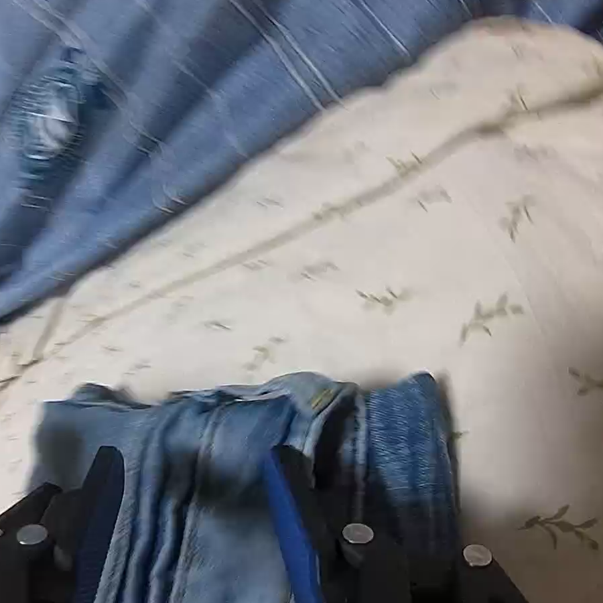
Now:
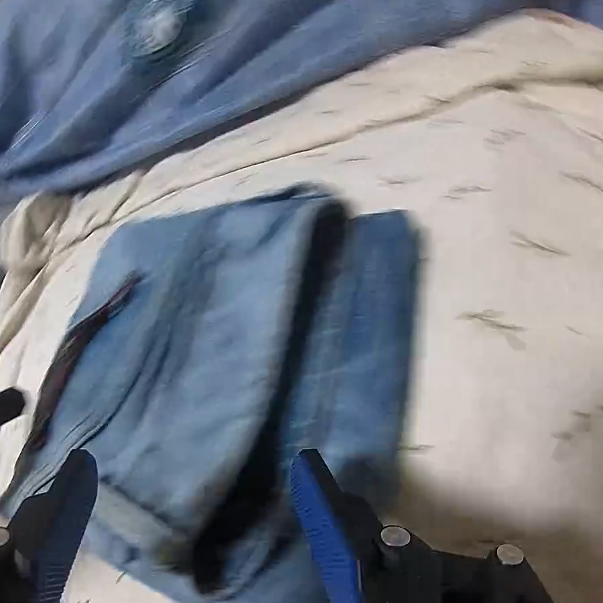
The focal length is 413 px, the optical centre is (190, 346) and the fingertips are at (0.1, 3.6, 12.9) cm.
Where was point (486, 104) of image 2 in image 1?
[472, 162]
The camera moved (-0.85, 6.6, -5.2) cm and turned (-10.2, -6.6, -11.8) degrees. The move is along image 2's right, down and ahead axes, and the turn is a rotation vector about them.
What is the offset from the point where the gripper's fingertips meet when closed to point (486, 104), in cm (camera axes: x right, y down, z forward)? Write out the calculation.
Same point in image 1: (472, 162)
Lens distortion: too large to triangulate
Depth ~ 17.1 cm
Right of the camera ~ 18.2 cm
Down from the camera ~ -14.8 cm
From the fingertips = (right, down, depth) - fingertips = (18.2, -14.8, 17.1) - (0.1, 3.6, 12.9) = (18.1, -18.4, 4.2) cm
Between the fingers? no
